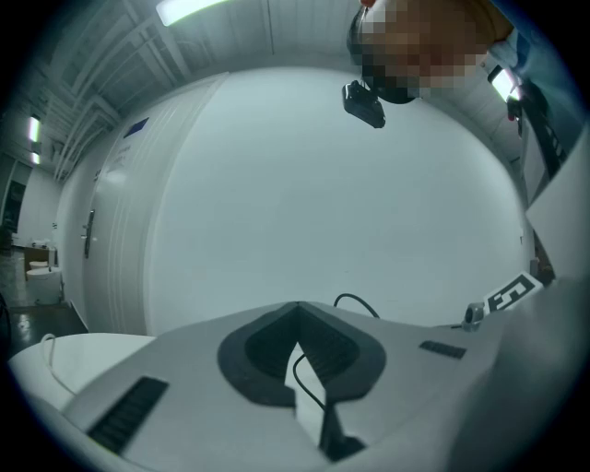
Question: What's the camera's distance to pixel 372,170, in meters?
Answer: ~0.387 m

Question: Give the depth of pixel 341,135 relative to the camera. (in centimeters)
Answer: ~40.6 cm

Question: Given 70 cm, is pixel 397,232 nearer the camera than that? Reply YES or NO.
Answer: YES

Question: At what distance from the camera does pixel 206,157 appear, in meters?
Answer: ~0.399 m

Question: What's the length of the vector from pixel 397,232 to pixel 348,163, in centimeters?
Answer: ~25.9 cm

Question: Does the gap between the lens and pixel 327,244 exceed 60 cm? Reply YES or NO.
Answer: NO

